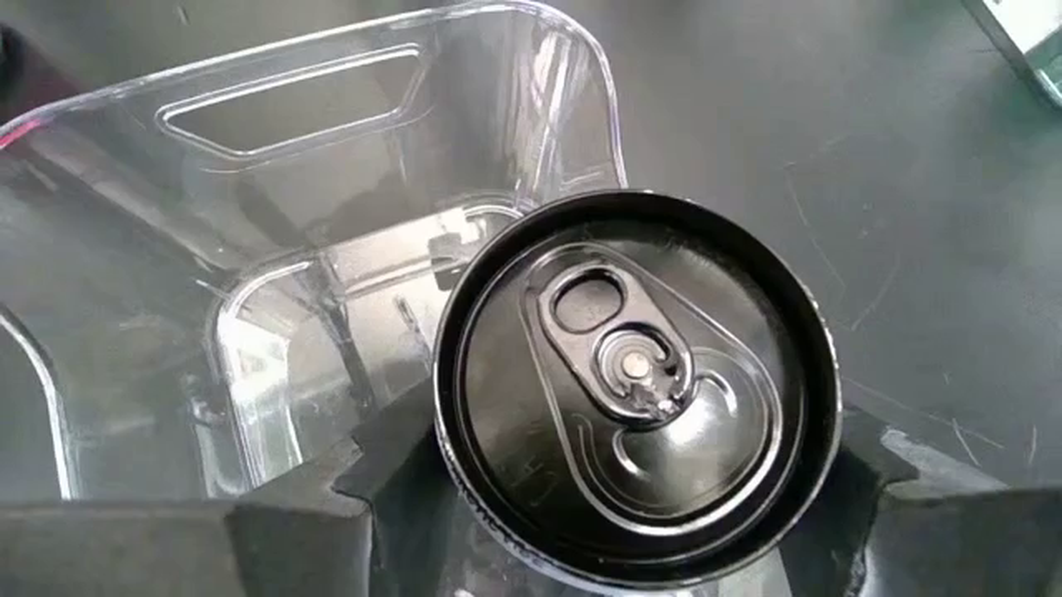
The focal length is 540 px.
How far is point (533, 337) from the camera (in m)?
0.080
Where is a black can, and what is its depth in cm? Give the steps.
Pixel: (639, 388)
Edges: (437, 390), (838, 390)
Size in the image = 838 - 437 = 401 px
True size ≈ 5.6 cm
Distance from the camera = focal length × true size / size in the image = 540 × 5.6 / 401 = 7.5 cm
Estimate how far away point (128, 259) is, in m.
0.183
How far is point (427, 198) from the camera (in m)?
0.242
